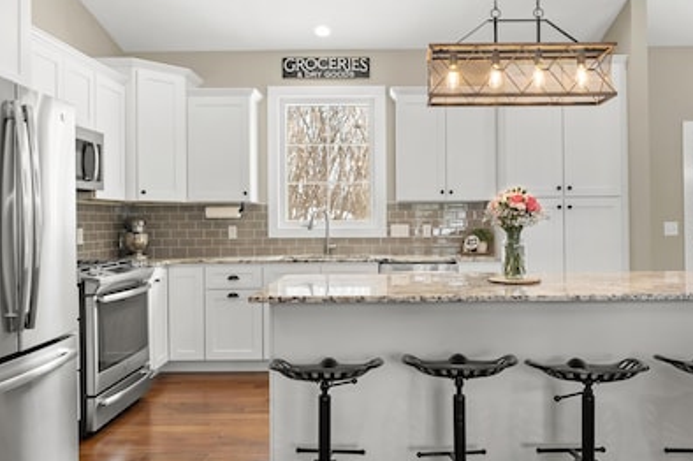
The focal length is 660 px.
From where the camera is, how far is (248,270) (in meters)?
5.21

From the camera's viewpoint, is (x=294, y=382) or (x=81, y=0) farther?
(x=81, y=0)

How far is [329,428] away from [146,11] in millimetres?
3930

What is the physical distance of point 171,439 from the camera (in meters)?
3.77

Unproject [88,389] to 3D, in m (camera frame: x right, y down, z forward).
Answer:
(-1.48, 0.91, 3.87)

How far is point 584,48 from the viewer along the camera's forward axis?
9.45 feet

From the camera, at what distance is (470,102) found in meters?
3.18

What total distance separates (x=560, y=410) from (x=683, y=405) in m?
0.57

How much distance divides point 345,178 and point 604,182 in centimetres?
217

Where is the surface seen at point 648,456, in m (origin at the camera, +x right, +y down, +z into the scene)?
(1.40, 1.05, 3.00)

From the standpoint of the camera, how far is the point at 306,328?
10.1 ft

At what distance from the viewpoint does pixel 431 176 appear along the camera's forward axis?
5.43m

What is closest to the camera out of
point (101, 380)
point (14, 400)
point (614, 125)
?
point (14, 400)

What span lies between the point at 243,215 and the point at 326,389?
334cm

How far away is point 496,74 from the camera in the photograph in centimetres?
298

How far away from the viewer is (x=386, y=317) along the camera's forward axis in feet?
10.0

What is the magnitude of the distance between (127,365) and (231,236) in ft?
5.70

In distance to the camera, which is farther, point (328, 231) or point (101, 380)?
point (328, 231)

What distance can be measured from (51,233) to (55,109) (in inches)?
21.6

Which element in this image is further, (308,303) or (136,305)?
(136,305)

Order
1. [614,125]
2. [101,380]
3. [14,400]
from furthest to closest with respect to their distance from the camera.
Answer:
[614,125], [101,380], [14,400]

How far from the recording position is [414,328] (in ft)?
9.98

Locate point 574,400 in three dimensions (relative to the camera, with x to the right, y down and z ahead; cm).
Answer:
(106, 79, 301)
